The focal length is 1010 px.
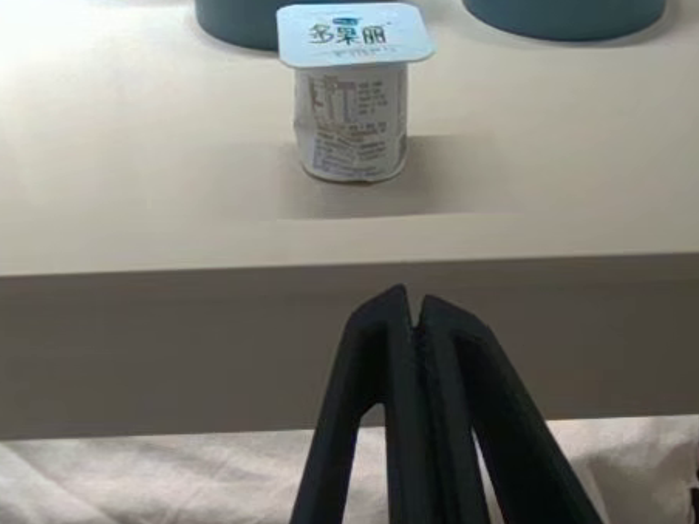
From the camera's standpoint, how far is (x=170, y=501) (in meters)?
0.717

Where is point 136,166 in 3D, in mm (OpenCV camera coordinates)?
(-99, -43, 473)

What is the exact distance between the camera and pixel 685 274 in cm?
42.1

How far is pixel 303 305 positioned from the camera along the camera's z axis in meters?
0.420

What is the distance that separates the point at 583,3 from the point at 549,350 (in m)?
0.219

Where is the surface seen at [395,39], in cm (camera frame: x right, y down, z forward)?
(1.8, -9.2, 43.6)

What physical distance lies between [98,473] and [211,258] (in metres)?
0.376

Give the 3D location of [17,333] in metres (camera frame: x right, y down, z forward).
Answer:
(-0.141, 0.031, 0.421)

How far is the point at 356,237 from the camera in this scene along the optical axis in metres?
0.424

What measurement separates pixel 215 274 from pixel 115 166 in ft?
0.319

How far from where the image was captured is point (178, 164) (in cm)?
47.5

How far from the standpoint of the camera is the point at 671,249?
1.363 ft

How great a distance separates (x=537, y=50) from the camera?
1.862 feet

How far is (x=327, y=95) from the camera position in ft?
1.426

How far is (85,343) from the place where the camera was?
1.400 ft
